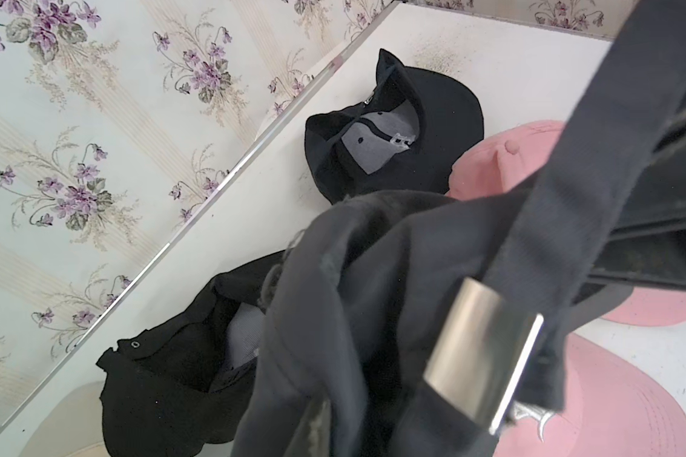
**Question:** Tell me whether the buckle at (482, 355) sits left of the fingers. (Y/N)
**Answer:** N

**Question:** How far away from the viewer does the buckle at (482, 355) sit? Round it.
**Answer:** That's 7 centimetres.

